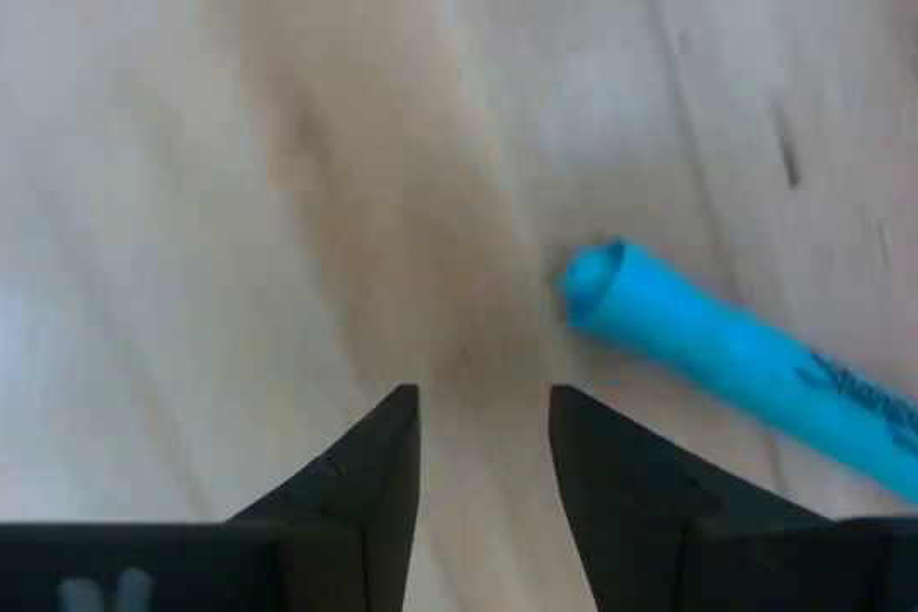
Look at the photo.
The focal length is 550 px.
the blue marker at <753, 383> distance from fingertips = 48 mm
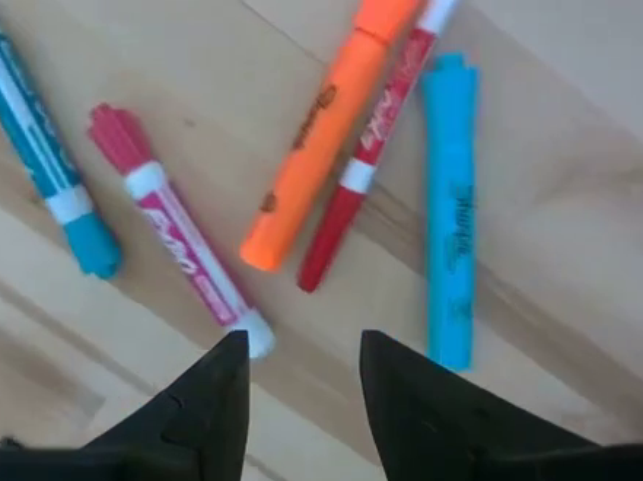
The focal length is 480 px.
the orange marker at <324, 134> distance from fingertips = 89 mm
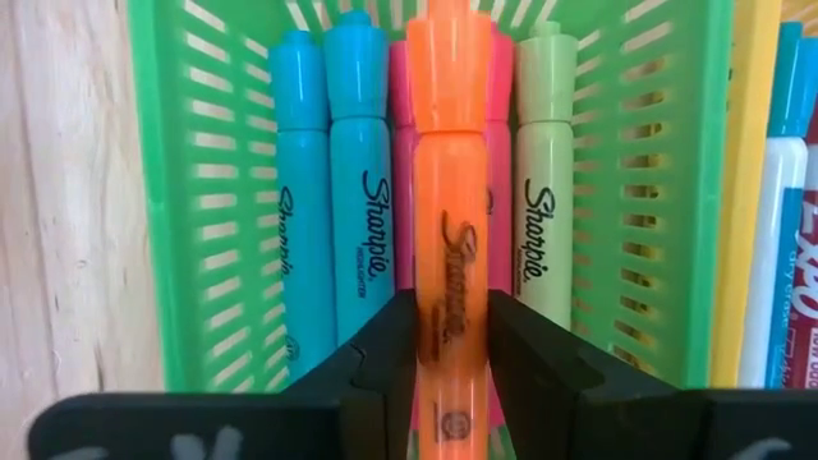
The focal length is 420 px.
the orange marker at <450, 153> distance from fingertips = 43 mm
